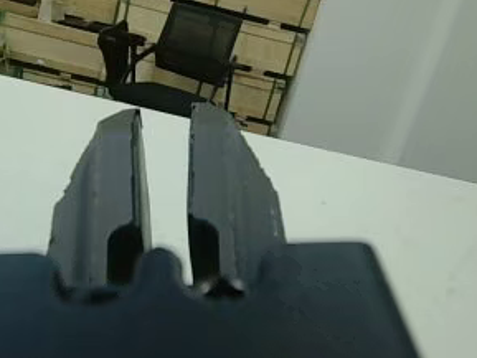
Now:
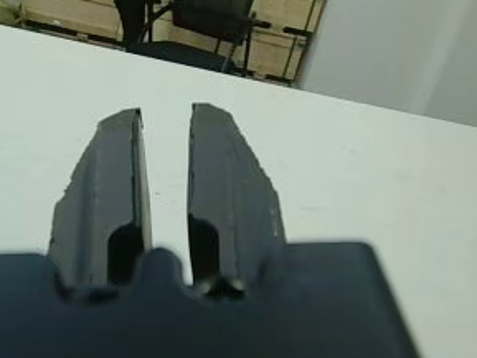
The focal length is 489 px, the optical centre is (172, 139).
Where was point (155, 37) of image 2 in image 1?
[138, 78]
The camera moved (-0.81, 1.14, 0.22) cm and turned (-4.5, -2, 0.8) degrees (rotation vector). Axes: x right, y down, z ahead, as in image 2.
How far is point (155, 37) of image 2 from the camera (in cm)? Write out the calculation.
Match in image 1: (138, 78)
Lens distortion: small
Without the rotation = (138, 78) rotated by (4.5, 2, -0.8) degrees = (154, 39)
Disparity in y = 39 - 37 = 2 px, too small to triangulate
Depth: about 256.3 cm
